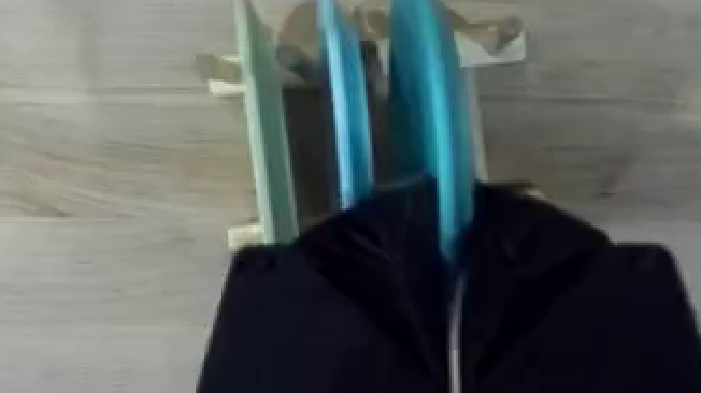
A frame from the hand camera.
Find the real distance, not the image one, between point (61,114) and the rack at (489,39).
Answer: 17.7 centimetres.
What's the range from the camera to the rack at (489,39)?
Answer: 30.7 centimetres.
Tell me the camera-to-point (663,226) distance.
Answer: 32.2 centimetres.
